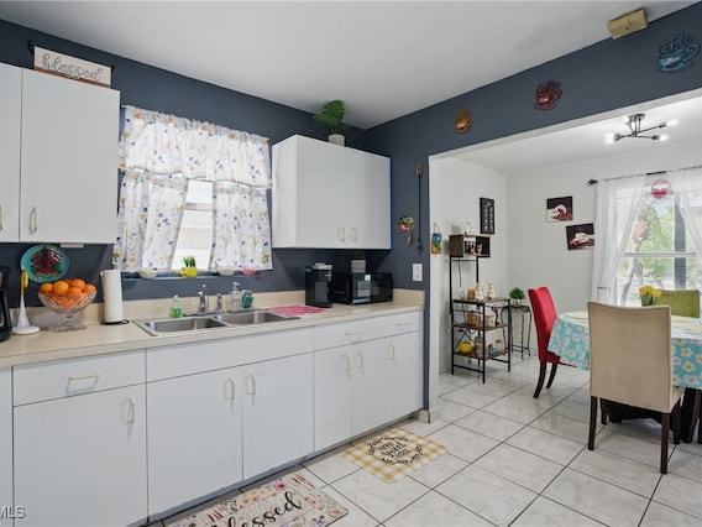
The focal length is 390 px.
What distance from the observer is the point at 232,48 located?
219cm

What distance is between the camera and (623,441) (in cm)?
284

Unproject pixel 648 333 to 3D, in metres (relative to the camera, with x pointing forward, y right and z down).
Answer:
(2.46, 1.82, 0.43)

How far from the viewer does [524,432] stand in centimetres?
294

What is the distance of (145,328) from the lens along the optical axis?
6.52 feet

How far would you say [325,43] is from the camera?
216 centimetres

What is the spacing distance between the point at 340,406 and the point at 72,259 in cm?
183

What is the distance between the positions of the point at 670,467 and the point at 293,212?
2.90m

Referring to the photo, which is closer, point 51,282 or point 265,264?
point 51,282

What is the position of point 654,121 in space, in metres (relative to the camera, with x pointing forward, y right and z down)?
(3.56, 2.69, -1.26)

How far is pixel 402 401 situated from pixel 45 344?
2289 millimetres

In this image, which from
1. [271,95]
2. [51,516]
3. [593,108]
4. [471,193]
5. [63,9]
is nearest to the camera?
[51,516]

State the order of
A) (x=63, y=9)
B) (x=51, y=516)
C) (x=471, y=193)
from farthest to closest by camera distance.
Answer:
(x=471, y=193) > (x=63, y=9) > (x=51, y=516)

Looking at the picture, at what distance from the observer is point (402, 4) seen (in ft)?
6.08

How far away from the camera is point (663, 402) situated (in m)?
2.42

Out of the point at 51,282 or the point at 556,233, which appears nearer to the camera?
the point at 51,282

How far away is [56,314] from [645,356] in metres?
3.45

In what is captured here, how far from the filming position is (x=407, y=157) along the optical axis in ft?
10.7

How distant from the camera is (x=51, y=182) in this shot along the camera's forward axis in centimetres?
180

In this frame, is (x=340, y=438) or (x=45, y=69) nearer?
(x=45, y=69)

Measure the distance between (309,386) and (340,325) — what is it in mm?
428

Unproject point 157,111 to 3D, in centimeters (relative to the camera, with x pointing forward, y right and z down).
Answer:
(240, -123, -96)

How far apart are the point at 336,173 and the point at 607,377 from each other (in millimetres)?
2342
